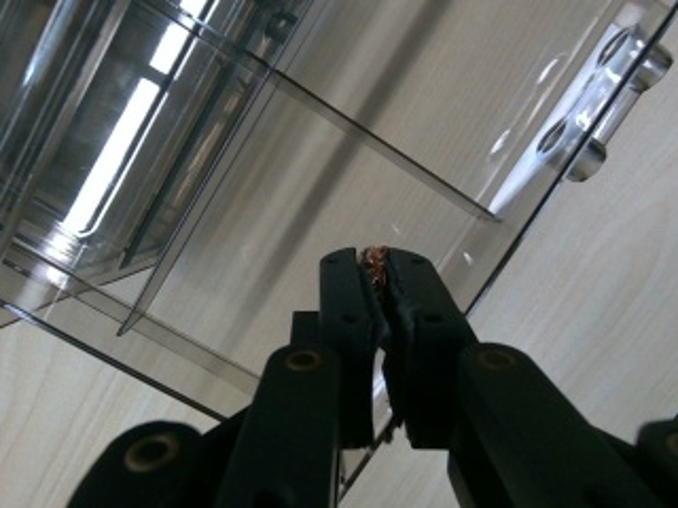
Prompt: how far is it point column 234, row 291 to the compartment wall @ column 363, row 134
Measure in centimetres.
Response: 8.5 cm.

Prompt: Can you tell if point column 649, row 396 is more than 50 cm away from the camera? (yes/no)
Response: No.

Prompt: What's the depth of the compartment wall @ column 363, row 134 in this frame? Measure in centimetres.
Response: 18.7 cm.

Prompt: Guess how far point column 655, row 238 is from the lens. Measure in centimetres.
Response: 19.4 cm.

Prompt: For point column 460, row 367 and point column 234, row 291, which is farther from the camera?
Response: Point column 234, row 291.

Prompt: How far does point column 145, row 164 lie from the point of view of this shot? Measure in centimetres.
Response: 18.9 cm.

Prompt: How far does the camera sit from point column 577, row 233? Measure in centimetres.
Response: 19.4 cm.

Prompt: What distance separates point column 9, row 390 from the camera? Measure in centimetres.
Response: 20.4 cm.

